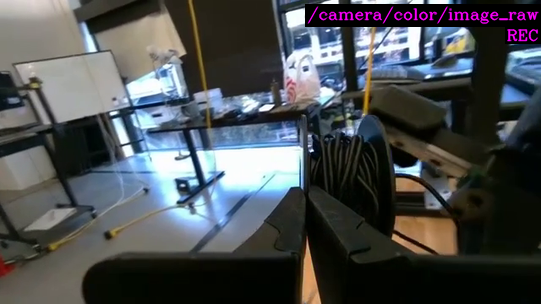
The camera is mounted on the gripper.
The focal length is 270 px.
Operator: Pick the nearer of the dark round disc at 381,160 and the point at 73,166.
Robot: The dark round disc at 381,160
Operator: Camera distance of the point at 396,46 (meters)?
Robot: 3.05 m
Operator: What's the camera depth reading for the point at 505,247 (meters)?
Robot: 0.12 m
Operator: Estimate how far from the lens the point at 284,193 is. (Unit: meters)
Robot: 2.62 m
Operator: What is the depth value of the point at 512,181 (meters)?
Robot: 0.12 m
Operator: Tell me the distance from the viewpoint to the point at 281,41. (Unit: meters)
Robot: 3.23 m
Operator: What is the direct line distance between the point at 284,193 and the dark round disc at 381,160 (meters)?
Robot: 2.53 m
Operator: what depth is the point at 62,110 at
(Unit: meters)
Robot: 3.36 m
